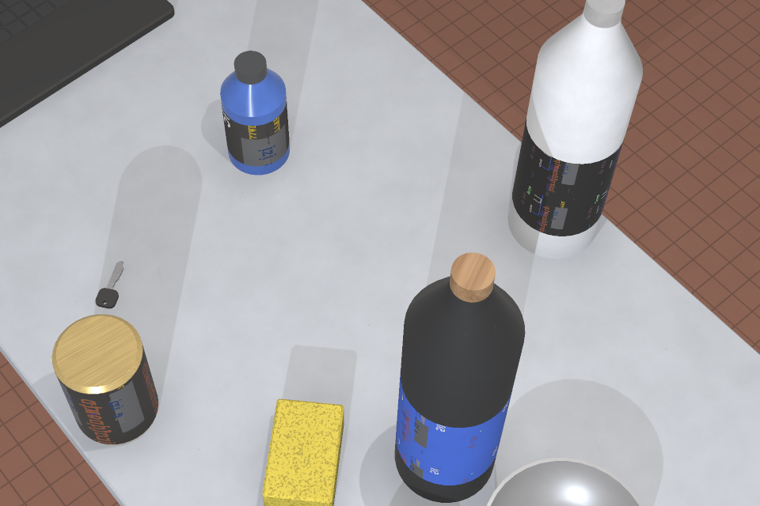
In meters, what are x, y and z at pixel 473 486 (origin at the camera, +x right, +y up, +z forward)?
(0.079, -0.199, 1.079)

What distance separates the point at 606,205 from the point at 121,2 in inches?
44.28

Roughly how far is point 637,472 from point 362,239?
342 millimetres

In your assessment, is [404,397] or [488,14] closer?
[404,397]

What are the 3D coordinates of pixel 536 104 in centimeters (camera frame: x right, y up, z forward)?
(13.2, 12.6, 107.7)

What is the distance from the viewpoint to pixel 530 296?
3.960ft

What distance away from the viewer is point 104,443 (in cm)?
111.3

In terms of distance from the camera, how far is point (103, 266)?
121.6 centimetres

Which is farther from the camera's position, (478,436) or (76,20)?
(76,20)

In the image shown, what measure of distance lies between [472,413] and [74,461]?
1.184m

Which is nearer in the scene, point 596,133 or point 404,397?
point 404,397

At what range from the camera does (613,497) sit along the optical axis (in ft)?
3.516

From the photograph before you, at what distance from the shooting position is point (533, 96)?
1.079 meters

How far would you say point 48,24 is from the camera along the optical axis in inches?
53.64

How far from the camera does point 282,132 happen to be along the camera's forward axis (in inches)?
48.85

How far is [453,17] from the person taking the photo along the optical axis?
2.486 m

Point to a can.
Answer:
(106, 379)

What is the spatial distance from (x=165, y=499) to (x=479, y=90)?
56.90 inches
